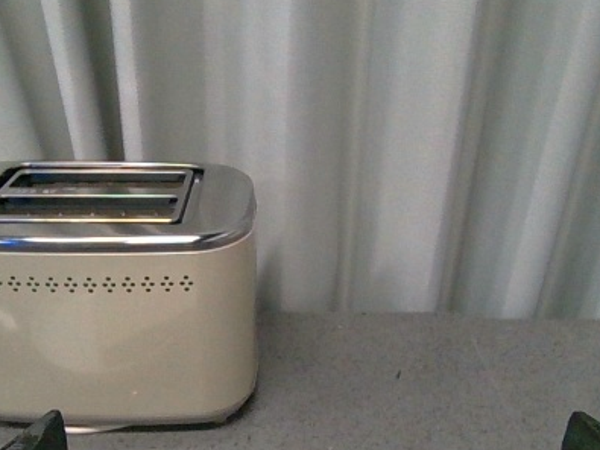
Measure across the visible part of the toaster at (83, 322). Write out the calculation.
Physical span ~ 22.1 cm
Edges: (82, 162), (84, 424)
Span in the image = sqrt((84 - 82)**2 + (424 - 162)**2) = 262 px
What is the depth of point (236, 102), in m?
0.585
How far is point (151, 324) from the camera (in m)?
0.440
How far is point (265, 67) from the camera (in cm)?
55.1
